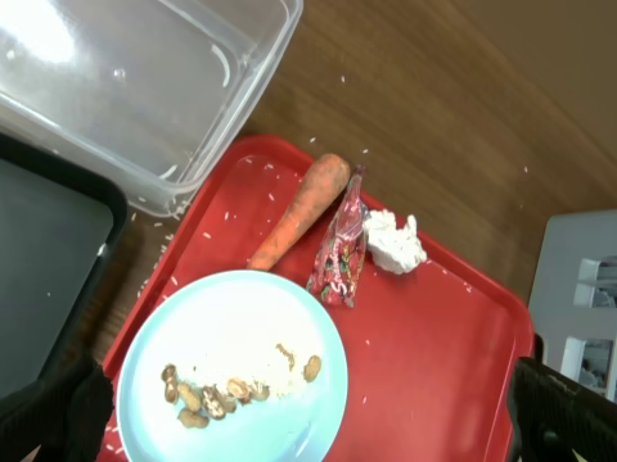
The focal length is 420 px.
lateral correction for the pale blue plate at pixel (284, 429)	left
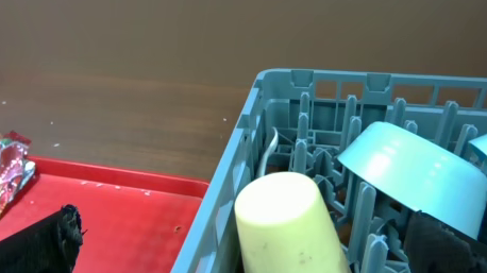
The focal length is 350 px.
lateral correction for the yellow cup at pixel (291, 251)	right
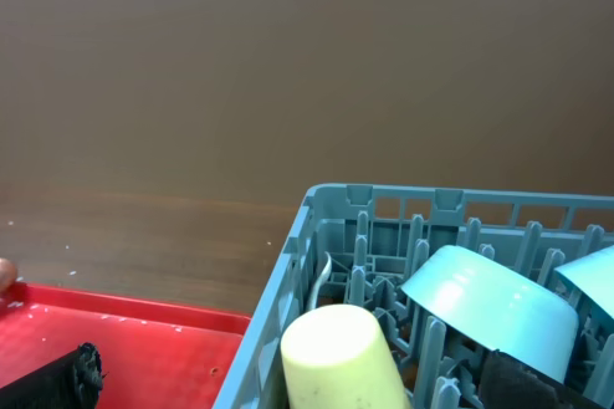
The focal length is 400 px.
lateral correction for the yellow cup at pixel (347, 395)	right
